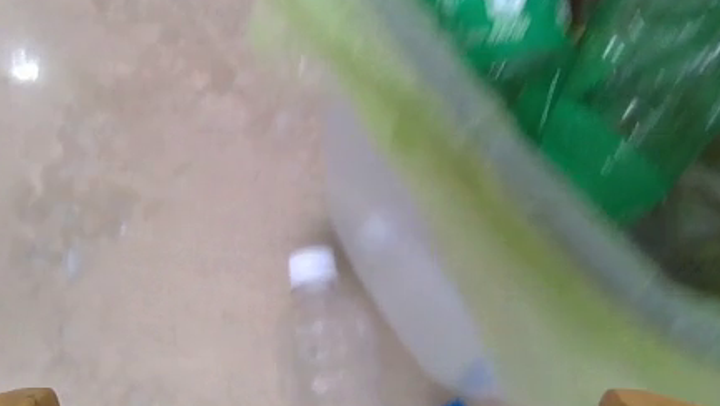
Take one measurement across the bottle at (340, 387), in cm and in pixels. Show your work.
True span ≈ 5.8 cm
Edge pixels: (289, 396), (377, 382)
Span in pixels = √((377 - 289)² + (396 - 382)²) = 89 px
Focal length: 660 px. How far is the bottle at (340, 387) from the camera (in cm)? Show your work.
Depth = focal length × true span / span in pixels = 660 × 5.8 / 89 = 43.0 cm
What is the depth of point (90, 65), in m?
0.519
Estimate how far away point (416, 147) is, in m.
0.164
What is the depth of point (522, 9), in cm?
19.2
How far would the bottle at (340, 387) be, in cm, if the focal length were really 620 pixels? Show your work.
Depth = focal length × true span / span in pixels = 620 × 5.8 / 89 = 40.4 cm
